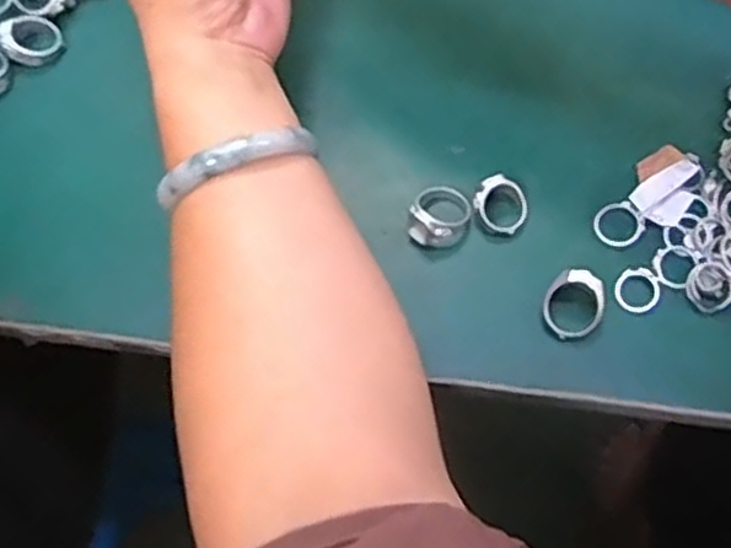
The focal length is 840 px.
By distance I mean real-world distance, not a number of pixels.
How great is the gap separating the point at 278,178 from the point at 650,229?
0.169m

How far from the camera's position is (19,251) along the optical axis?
0.388 metres

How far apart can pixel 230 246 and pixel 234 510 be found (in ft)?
0.304

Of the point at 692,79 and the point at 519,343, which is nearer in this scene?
the point at 519,343

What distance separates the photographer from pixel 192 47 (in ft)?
1.141

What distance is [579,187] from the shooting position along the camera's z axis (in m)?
0.384

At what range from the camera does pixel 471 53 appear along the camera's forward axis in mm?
411

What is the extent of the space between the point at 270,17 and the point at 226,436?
0.184 m

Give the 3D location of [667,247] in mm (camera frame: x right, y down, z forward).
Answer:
(137, -12, 369)

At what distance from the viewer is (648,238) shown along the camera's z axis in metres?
0.371

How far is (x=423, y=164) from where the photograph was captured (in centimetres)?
39.9

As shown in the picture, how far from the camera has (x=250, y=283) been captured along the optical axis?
30.8 centimetres

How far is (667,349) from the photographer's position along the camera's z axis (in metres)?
0.354

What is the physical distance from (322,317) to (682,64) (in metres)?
0.230

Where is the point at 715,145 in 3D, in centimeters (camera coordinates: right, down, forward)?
(16.8, -6.1, 38.5)

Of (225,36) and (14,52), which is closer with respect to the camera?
(225,36)

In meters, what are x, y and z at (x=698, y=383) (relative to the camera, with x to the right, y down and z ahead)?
(0.143, 0.048, 0.350)

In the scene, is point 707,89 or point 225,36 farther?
point 707,89

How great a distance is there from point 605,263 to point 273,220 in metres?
0.151

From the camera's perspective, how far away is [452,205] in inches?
15.05

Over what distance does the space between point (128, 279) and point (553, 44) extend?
0.231 metres
